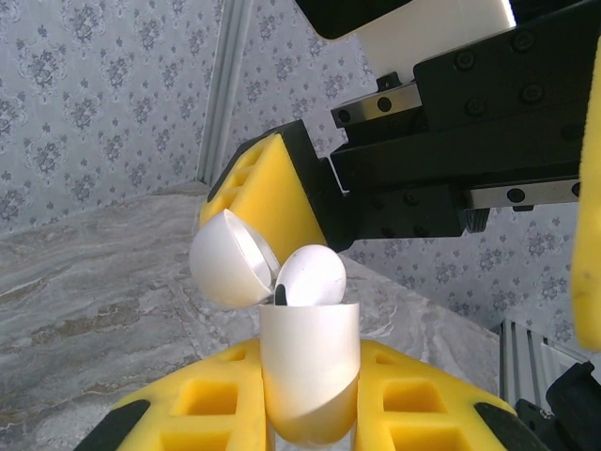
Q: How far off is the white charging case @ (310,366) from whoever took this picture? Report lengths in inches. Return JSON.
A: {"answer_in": 2.7}
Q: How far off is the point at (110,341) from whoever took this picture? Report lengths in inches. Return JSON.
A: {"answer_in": 16.7}
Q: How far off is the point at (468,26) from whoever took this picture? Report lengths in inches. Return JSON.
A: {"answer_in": 4.5}
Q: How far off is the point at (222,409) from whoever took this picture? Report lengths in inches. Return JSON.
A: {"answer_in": 2.7}
